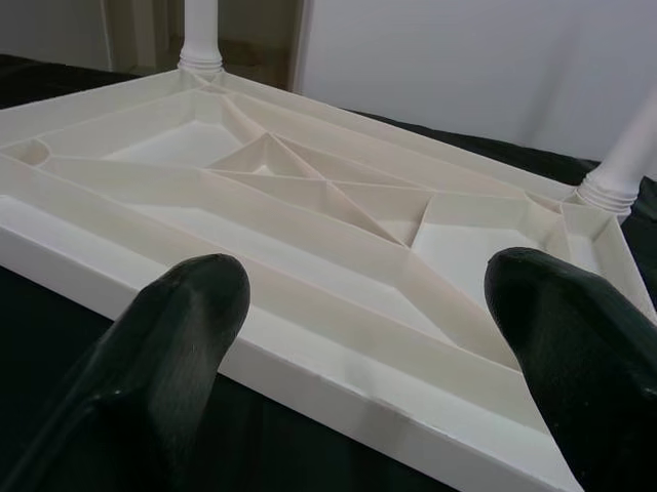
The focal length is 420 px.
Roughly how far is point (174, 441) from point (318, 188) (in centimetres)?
23.4

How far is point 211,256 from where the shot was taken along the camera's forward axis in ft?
0.31

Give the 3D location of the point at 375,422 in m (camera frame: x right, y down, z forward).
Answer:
(0.018, 0.071, 0.168)

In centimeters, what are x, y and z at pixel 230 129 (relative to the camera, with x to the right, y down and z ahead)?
(-9.8, -11.3, 40.4)

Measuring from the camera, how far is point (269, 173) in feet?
1.11

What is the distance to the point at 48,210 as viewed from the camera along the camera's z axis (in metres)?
0.23

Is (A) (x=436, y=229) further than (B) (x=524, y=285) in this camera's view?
Yes

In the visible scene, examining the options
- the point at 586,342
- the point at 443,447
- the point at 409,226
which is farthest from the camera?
the point at 409,226

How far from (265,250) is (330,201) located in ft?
0.21

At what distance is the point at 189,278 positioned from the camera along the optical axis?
0.258 ft

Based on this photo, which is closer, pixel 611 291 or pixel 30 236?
pixel 611 291

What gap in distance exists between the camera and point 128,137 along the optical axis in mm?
333

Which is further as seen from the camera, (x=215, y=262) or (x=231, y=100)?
(x=231, y=100)

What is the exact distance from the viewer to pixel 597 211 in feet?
1.10

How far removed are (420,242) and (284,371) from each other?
14.8 cm

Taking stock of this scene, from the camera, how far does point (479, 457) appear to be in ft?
0.51

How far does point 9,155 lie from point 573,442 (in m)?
0.30

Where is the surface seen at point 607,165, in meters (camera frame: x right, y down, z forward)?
(0.234, -0.068, 0.352)

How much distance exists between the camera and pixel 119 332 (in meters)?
0.06

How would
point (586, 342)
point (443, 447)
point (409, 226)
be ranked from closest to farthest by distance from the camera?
1. point (586, 342)
2. point (443, 447)
3. point (409, 226)

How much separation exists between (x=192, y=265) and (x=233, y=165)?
0.24m

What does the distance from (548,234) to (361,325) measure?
8.50 inches

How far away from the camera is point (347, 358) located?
0.635ft
